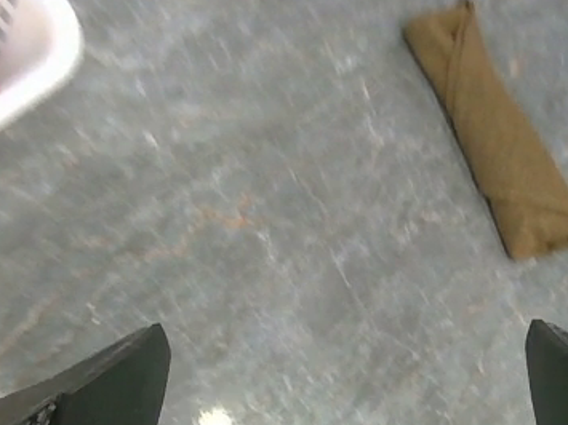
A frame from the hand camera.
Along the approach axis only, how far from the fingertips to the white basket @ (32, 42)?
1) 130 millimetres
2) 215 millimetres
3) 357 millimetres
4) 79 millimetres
2) 215 millimetres
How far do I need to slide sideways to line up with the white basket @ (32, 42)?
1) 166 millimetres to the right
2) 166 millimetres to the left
2) 166 millimetres to the left
